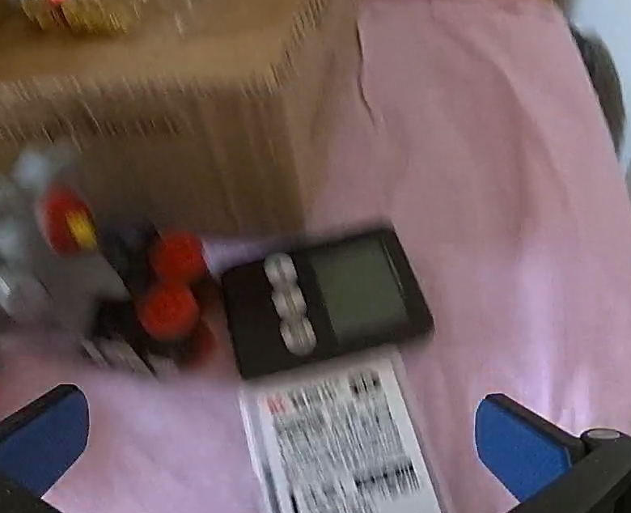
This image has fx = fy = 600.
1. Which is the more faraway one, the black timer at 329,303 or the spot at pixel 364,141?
spot at pixel 364,141
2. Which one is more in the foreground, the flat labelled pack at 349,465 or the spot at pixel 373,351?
flat labelled pack at 349,465
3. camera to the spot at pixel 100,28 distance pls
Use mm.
323
